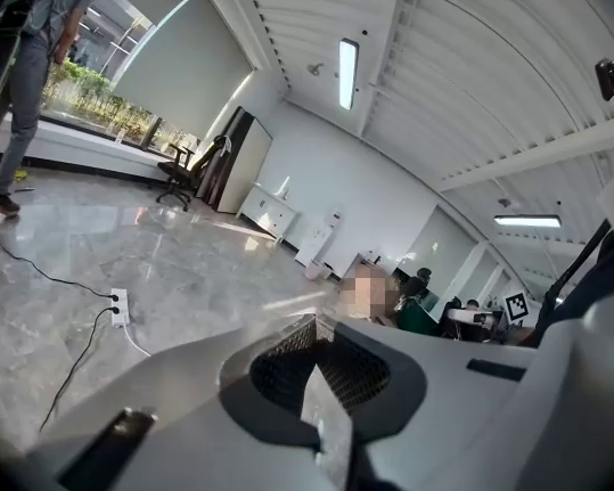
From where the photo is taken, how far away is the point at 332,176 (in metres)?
3.365

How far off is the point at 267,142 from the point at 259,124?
0.551m

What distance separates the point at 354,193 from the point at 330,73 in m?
2.235

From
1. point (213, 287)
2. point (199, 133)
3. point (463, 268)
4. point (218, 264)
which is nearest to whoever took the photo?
point (213, 287)

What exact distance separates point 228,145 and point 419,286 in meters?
3.409

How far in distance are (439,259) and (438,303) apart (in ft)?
3.815

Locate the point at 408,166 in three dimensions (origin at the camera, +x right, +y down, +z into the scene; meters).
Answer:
(2.042, -1.569, 2.918)

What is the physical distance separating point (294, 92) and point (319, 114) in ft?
2.793

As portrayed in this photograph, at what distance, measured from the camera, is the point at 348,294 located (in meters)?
3.084

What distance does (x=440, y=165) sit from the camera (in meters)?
2.408

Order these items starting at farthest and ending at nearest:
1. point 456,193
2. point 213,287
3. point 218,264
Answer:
point 456,193 → point 218,264 → point 213,287

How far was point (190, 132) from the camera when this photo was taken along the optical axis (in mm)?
2210

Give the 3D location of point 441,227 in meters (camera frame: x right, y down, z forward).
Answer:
(3.087, -0.378, 3.296)

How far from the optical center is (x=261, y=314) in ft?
4.865

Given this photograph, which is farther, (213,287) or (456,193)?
(456,193)

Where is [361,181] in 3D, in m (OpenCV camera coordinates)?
(1.128, -1.316, 3.287)

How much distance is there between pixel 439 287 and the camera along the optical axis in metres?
3.514

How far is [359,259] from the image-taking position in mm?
3359

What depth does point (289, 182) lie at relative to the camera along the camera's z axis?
3.525 m

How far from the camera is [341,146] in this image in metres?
3.235

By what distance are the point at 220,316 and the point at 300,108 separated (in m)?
4.196

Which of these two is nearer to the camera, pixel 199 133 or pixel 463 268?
pixel 199 133

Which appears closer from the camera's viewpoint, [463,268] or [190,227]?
[190,227]
